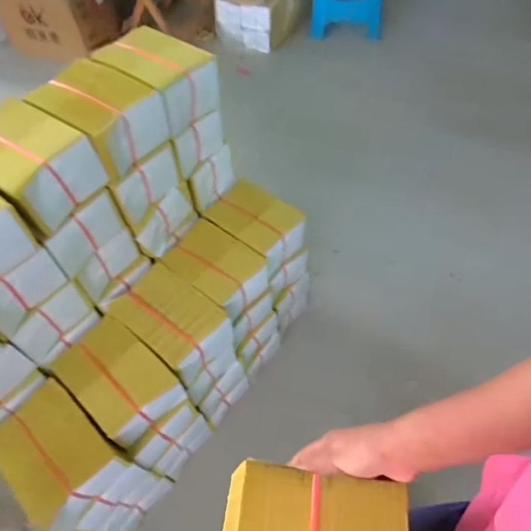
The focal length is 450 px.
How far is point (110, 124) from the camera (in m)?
0.843
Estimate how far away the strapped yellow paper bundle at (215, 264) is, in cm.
109.9
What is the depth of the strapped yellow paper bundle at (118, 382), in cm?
93.5
